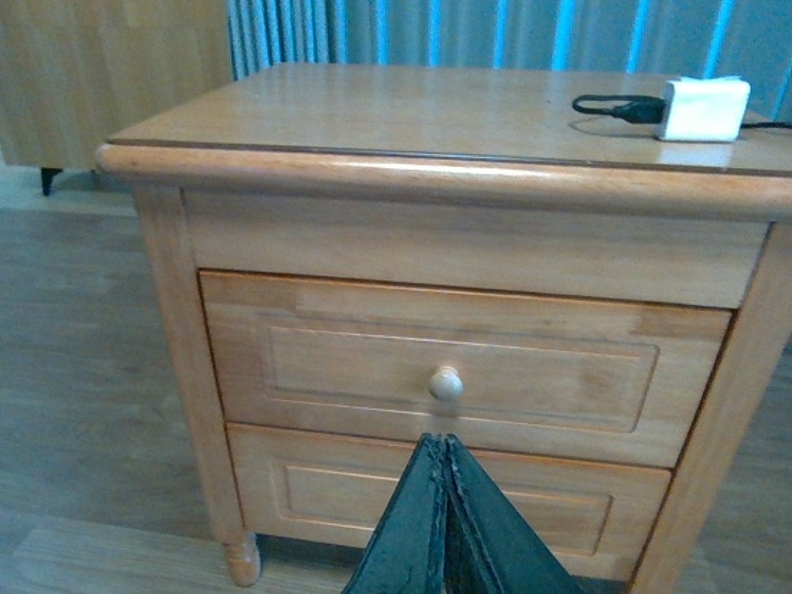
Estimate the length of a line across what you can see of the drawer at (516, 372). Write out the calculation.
Actual span ≈ 36.8 cm
Opposite edges: (212, 347), (704, 389)
Span in the image = √((704 - 212)² + (389 - 347)²) = 494 px
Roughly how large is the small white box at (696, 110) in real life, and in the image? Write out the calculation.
Actual span ≈ 5.1 cm
Opposite edges: (666, 110), (745, 110)
Span in the image = 745 - 666 = 79 px
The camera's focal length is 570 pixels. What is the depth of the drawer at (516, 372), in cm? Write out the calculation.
Distance from the camera = focal length · actual span / span in the image = 570 · 36.8 / 494 = 42.5 cm
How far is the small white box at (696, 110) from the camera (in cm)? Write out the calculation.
Distance from the camera = focal length · actual span / span in the image = 570 · 5.1 / 79 = 36.8 cm
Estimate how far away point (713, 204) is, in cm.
32.6
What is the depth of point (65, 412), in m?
0.905
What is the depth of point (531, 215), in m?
0.356
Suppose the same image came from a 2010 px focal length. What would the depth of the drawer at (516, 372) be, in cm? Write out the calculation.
Distance from the camera = focal length · actual span / span in the image = 2010 · 36.8 / 494 = 149.7 cm
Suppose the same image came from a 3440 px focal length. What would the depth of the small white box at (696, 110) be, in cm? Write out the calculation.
Distance from the camera = focal length · actual span / span in the image = 3440 · 5.1 / 79 = 222.1 cm
